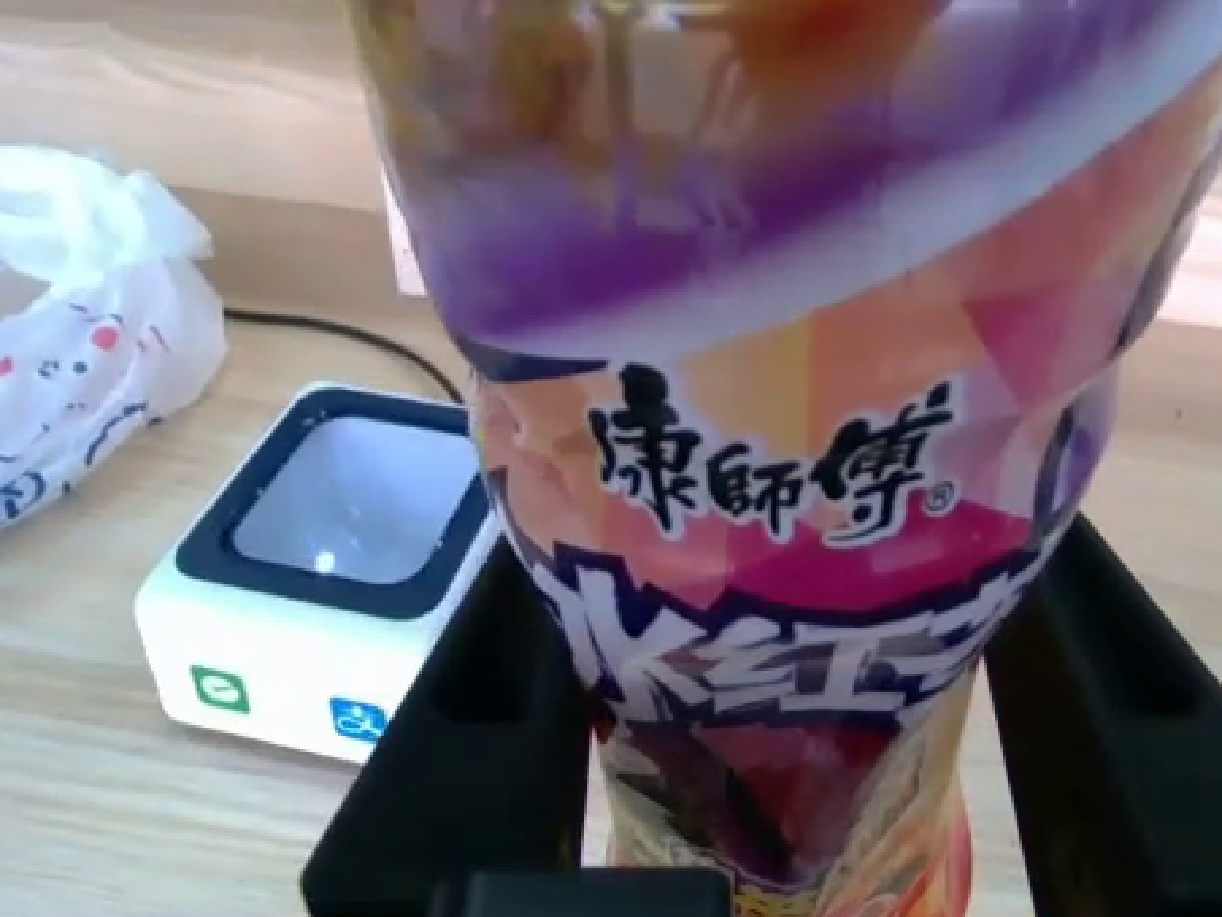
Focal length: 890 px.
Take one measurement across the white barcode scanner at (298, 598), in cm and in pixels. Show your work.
Actual span ≈ 12.6 cm
Edges: (220, 728), (417, 402)
Span in the image = √((417 − 220)² + (728 − 402)²) = 381 px
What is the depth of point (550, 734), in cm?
8.3
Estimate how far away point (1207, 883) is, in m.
0.066
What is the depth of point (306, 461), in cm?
30.3
